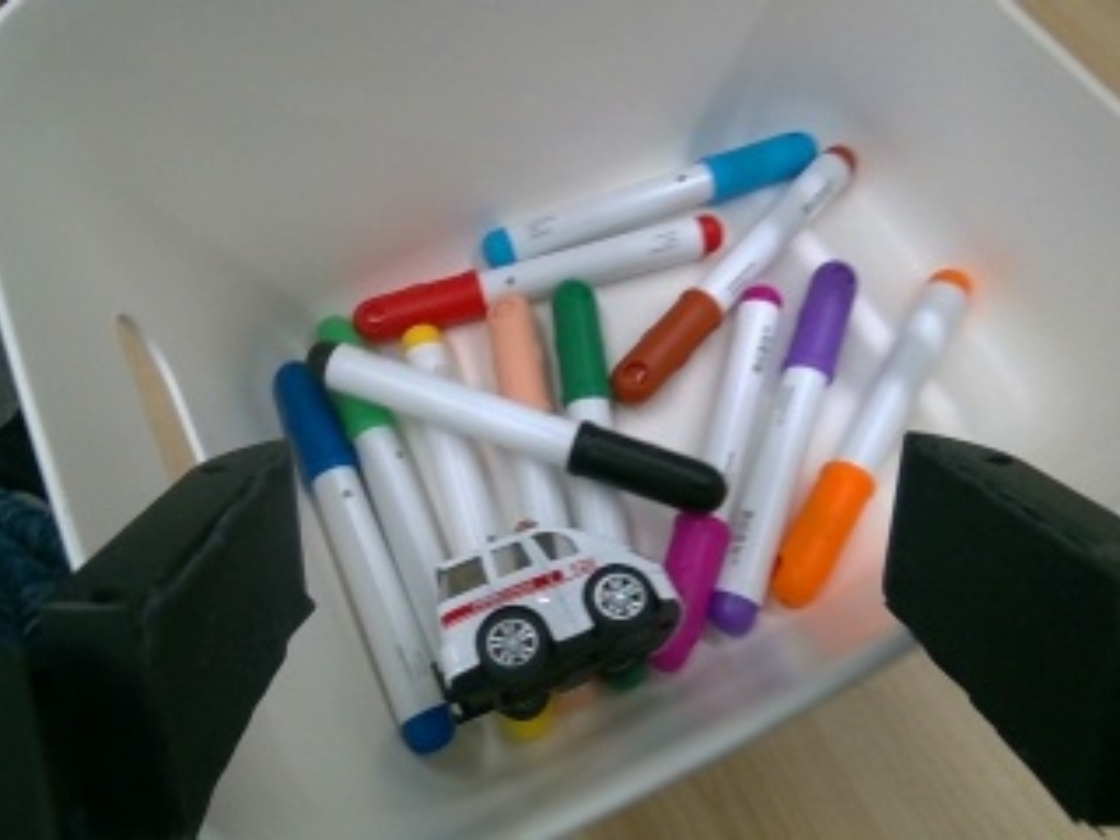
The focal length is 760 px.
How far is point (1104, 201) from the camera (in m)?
0.213
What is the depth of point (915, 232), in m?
0.269
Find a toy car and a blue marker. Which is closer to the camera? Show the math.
Toy car: pixel (561, 607), depth ≈ 18.8 cm
Blue marker: pixel (323, 446), depth ≈ 23.2 cm
Depths: 18.8 < 23.2
Answer: toy car
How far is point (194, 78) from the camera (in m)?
0.179
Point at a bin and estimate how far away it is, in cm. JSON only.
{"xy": [246, 162], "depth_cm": 20.4}
